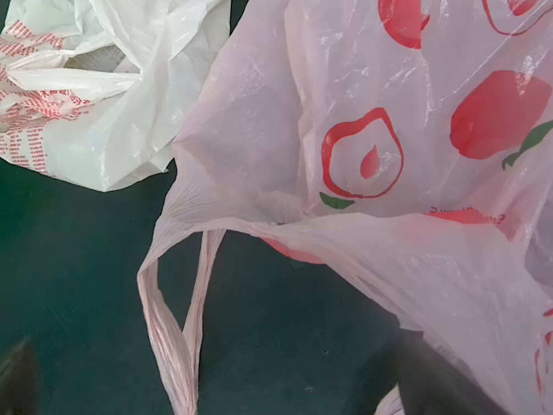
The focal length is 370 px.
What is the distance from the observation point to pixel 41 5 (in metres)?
0.29

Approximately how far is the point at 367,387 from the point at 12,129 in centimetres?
32.8

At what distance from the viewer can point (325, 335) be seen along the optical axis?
11.37 inches

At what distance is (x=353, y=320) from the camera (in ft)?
0.96

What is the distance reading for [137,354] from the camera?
0.29 metres

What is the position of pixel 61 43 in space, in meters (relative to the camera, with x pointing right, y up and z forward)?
(-0.185, 0.131, 0.275)

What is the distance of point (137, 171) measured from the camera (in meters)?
0.28

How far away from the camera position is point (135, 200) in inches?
12.48

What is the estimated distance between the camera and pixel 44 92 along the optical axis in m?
0.26

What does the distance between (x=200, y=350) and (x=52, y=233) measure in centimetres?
16.8

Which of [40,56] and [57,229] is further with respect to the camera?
[57,229]

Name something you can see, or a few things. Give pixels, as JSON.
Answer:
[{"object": "pink bag", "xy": [416, 106]}]

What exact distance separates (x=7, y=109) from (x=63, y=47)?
69 mm

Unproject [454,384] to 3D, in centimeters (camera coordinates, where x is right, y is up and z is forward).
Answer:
(3.5, -3.3, 8.9)

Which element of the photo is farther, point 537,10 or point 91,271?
point 91,271

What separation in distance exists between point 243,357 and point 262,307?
1.39 inches

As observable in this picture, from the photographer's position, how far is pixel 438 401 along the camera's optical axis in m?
0.10

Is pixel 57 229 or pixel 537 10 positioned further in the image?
pixel 57 229
